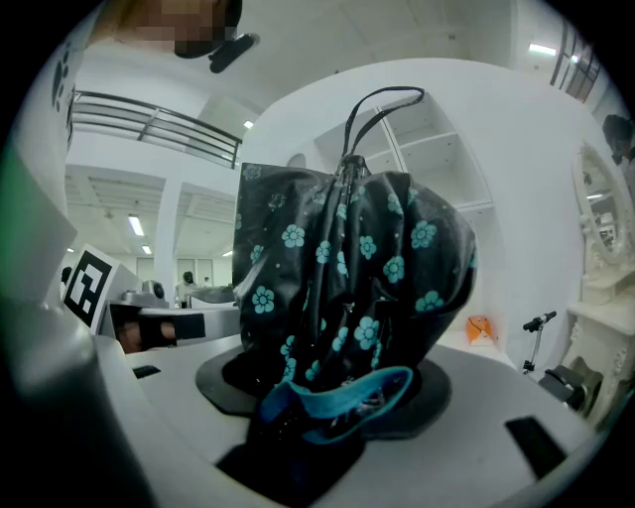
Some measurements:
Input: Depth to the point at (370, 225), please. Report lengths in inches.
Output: Around 2.7in.
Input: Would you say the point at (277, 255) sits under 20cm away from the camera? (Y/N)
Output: Y
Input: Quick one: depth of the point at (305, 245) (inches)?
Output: The camera is 2.8in from the point at (305, 245).
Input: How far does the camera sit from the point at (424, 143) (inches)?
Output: I'd estimate 20.1in.
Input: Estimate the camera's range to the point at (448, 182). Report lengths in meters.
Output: Roughly 0.627m.
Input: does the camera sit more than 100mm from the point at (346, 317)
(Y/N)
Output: N
